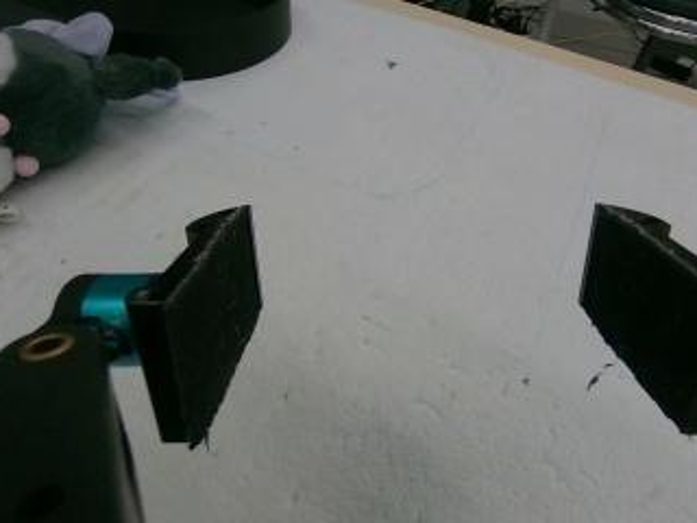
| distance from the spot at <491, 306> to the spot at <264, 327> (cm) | 9.1 |
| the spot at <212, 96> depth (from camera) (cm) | 28.4 |
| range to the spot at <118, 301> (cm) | 8.3 |
